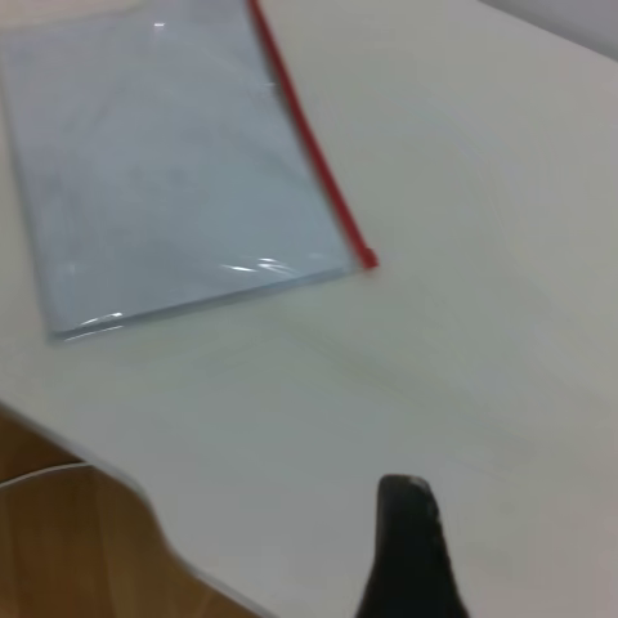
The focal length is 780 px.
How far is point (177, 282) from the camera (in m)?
0.553
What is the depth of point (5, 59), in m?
0.651
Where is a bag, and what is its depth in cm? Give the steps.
Position in the image: (157, 168)
Endpoints: (19, 188), (304, 123)
Apparent size = √((304 − 19)² + (188 − 123)²) = 292 px
Real size ≈ 23.1 cm
Distance = focal length × real size ÷ apparent size = 780 × 23.1 ÷ 292 = 61.7 cm
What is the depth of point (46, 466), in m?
1.252
